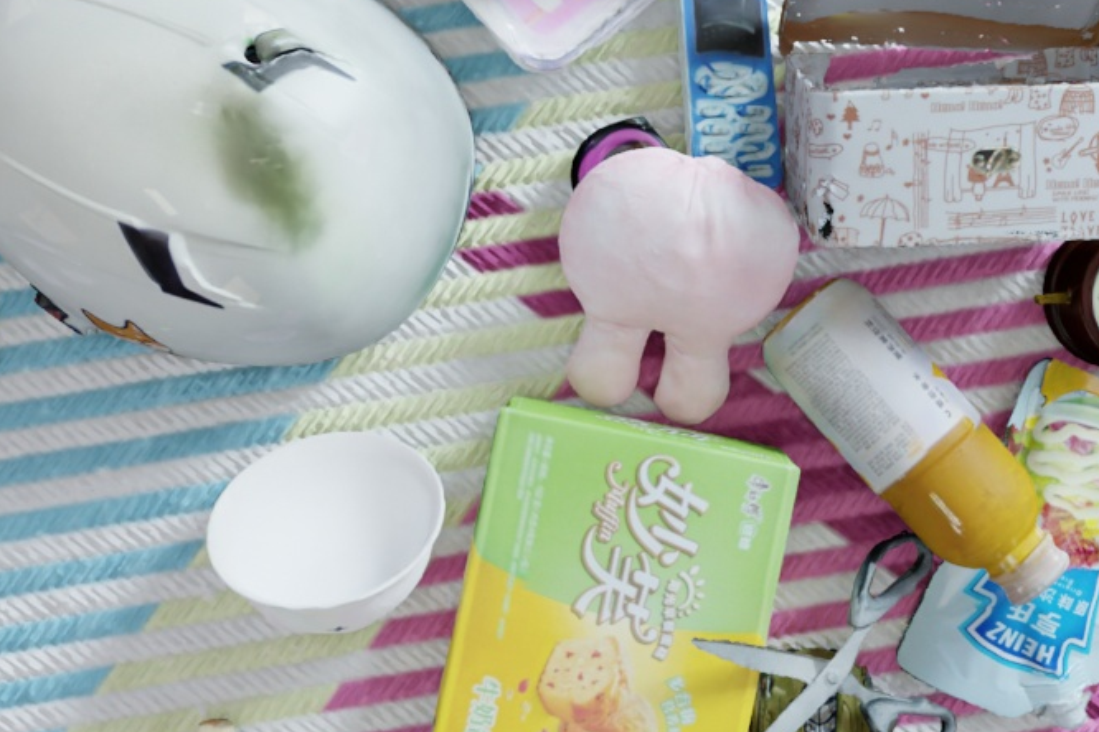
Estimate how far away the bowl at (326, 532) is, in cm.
77.6
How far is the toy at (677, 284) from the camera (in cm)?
77.6
